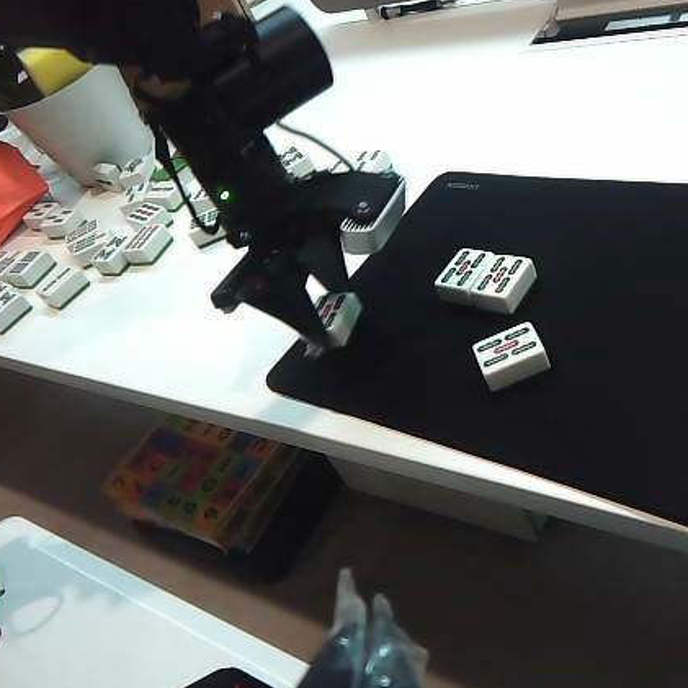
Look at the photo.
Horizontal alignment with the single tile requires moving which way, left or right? Right.
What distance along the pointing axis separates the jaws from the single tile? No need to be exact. 352 mm.
